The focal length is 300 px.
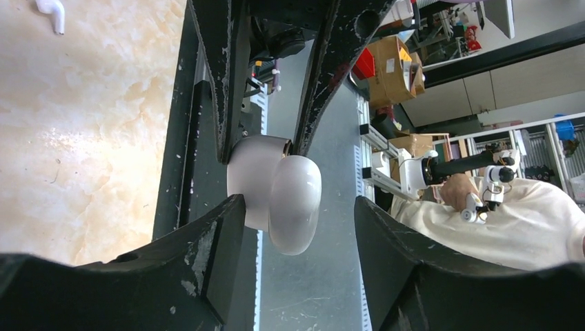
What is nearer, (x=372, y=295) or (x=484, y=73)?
(x=372, y=295)

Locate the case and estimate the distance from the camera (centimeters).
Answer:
(251, 175), 14.3 centimeters

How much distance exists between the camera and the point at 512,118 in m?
4.12

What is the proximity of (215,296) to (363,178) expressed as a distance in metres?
0.72

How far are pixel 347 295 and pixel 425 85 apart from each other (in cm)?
423.2

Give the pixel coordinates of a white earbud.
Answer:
(56, 13)

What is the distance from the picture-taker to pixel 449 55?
5.32 m

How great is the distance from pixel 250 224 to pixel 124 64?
0.26 metres

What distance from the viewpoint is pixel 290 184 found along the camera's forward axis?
0.13m

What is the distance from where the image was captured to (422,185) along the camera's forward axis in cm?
97.8

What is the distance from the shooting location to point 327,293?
1.830ft

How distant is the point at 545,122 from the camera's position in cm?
311.3

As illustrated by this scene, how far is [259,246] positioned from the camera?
42.9 centimetres

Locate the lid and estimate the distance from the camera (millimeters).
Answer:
(295,203), 128 millimeters

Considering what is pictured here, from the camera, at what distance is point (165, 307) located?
0.204 ft

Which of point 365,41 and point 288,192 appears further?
point 288,192

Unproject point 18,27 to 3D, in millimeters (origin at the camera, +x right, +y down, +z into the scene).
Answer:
(-229, -113, 244)

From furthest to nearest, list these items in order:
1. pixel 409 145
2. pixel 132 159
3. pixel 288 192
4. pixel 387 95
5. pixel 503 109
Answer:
1. pixel 503 109
2. pixel 387 95
3. pixel 409 145
4. pixel 132 159
5. pixel 288 192

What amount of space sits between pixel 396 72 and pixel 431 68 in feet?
5.50

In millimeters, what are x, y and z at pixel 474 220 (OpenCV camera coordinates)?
(448, 138, 746)
